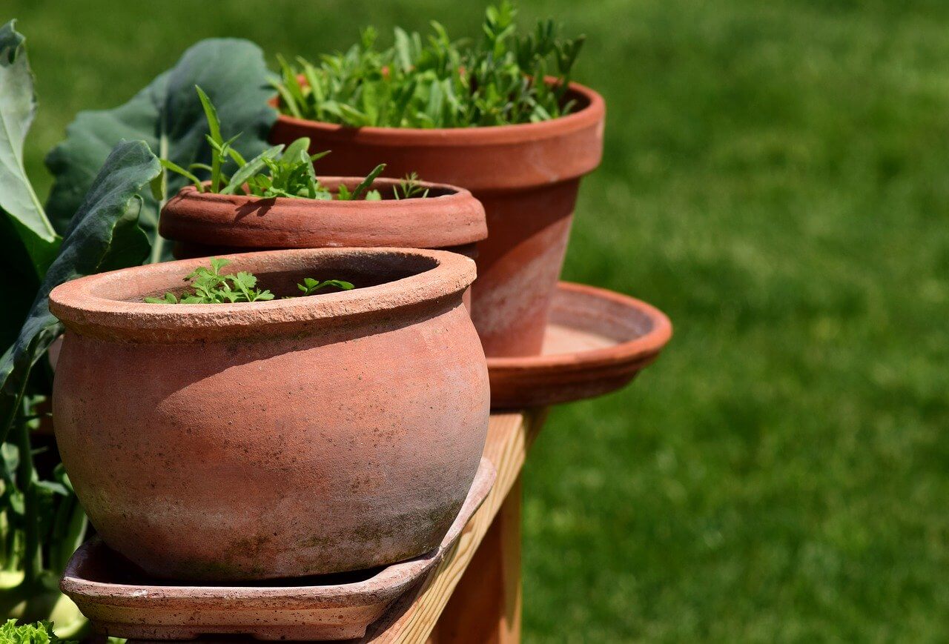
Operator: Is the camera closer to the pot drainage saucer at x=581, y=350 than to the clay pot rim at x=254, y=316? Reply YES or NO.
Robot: NO
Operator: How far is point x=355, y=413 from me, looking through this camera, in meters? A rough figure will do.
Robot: 0.83 m
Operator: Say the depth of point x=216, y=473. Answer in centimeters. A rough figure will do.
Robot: 82 cm
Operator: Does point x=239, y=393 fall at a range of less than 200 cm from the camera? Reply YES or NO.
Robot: YES
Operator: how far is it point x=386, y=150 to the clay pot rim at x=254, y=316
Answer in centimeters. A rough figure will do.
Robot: 33 cm
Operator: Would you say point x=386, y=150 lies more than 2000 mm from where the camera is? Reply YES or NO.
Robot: NO
